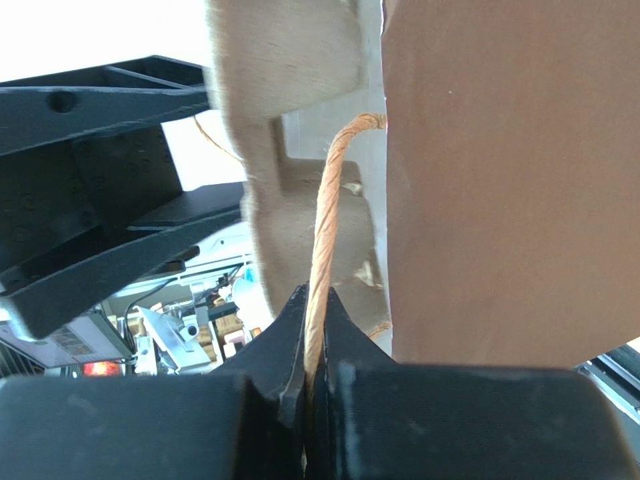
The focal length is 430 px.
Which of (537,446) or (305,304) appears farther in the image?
(305,304)

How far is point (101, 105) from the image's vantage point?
140 mm

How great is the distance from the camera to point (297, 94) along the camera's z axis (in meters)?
0.137

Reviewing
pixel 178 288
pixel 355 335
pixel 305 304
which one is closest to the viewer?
pixel 355 335

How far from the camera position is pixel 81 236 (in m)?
0.175

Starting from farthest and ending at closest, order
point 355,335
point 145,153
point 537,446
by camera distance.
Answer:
1. point 145,153
2. point 355,335
3. point 537,446

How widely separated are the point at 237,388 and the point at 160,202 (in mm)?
183

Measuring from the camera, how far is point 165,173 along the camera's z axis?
0.206 m

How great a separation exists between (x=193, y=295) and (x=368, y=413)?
113.2 centimetres

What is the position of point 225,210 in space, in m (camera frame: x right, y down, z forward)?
(-0.039, -0.012, 0.175)

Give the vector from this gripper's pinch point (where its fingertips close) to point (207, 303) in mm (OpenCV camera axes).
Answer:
(-299, 151, 994)

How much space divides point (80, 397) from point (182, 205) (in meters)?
0.167

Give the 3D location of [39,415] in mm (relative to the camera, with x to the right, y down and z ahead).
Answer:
(-21, 13, 32)

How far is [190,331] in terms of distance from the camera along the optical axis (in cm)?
121.9

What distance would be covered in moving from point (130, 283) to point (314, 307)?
0.095 metres

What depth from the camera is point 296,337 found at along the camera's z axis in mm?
93

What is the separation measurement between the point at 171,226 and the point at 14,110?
6.4 cm

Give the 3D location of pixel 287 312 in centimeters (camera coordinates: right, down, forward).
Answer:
(-0.8, 1.8, 10.9)

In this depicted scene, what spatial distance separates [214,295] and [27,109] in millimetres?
1019

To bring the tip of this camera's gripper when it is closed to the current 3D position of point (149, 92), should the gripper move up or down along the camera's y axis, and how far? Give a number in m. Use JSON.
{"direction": "up", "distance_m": 0.069}

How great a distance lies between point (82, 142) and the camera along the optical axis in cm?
17.0

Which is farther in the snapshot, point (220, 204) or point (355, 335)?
point (220, 204)

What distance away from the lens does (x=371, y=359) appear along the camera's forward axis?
83 mm

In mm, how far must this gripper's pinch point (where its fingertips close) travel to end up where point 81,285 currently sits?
87

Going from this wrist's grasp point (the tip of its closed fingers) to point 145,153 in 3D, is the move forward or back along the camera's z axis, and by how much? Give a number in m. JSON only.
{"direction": "forward", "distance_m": 0.047}

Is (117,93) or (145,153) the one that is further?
(145,153)

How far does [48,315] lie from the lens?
15.3 centimetres
